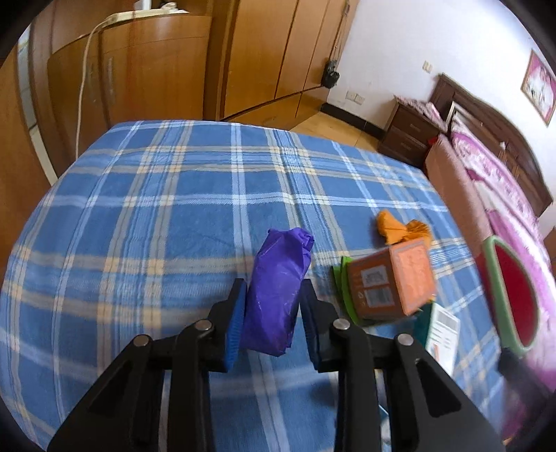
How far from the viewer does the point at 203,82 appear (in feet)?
1.885

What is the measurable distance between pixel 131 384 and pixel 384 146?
1.952 metres

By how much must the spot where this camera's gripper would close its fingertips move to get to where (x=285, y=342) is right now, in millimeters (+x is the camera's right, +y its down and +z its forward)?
(6, 22, -33)

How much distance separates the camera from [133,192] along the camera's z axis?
0.170 m

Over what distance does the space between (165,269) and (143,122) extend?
0.835 ft

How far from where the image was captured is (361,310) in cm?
13.3

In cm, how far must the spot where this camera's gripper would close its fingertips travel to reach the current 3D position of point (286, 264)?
2.1

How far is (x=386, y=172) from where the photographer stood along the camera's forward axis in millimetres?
292

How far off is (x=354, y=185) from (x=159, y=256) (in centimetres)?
22.3

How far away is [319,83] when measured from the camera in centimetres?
137.2

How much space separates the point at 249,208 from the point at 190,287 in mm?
87

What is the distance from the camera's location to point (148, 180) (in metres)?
0.183

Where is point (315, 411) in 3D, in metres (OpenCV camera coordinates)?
(0.025, 0.114, 0.097)

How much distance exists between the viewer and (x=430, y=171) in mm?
1204

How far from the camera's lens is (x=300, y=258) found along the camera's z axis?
11.9 centimetres

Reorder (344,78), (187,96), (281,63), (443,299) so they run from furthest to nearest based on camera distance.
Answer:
(344,78) → (281,63) → (187,96) → (443,299)

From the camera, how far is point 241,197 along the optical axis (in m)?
0.193

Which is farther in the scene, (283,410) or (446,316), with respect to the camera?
(446,316)

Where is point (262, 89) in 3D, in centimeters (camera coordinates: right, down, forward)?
(-5.5, -62.4, 79.8)

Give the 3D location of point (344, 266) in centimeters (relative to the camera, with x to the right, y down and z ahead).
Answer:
(5.1, 2.7, 15.1)

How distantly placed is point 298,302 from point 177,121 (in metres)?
0.293

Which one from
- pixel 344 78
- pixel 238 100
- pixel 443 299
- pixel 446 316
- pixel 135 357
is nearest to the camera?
pixel 135 357

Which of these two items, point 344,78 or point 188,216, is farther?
point 344,78

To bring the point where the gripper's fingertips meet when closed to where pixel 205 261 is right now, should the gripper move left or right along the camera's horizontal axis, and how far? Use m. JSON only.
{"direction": "left", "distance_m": 0.050}

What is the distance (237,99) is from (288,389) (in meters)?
0.859

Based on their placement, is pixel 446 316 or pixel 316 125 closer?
pixel 446 316

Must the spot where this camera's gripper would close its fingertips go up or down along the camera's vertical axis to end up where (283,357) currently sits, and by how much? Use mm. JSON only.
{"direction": "down", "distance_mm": 46}
